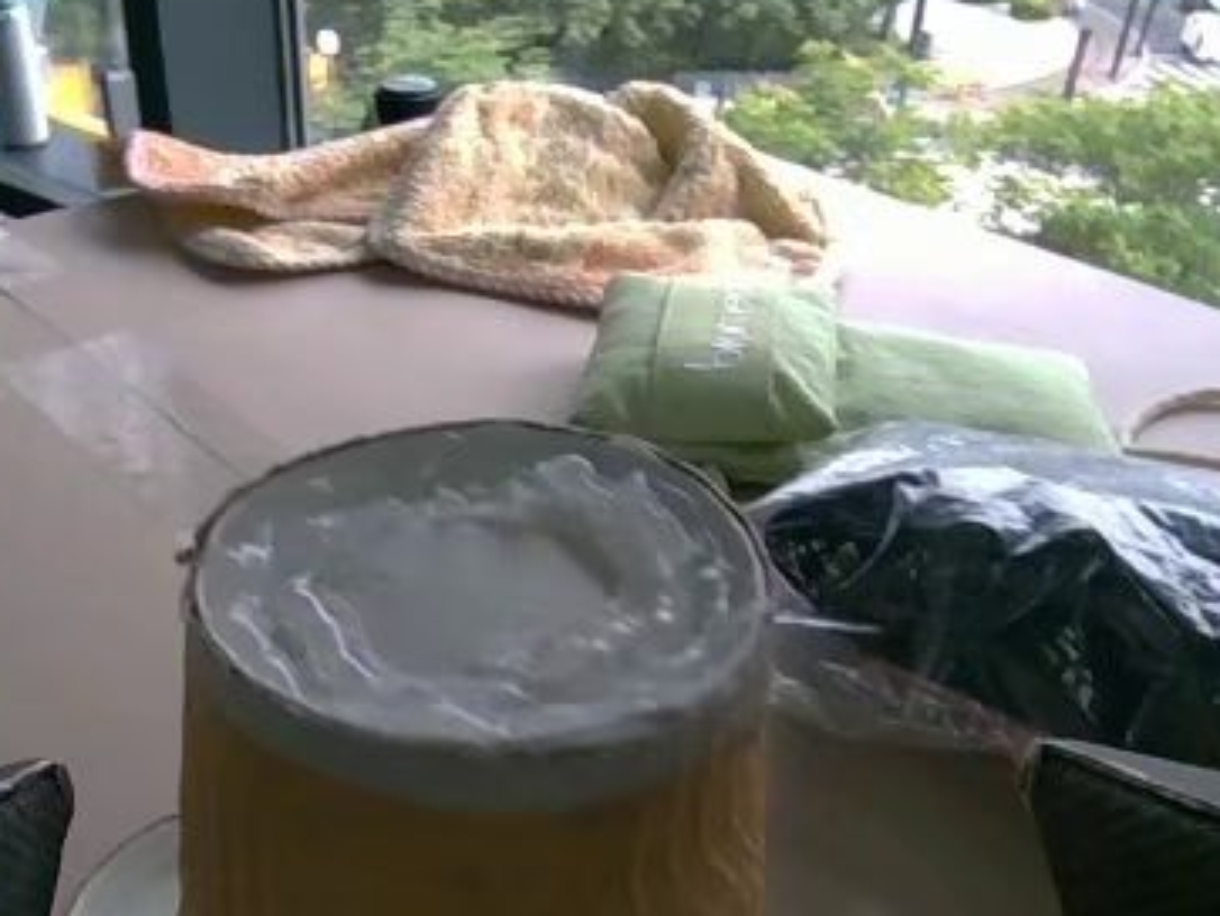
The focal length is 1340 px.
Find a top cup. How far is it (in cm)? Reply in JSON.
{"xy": [476, 890], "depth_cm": 9.4}
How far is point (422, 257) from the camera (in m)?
0.56
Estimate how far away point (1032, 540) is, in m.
0.28
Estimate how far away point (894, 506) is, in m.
0.30
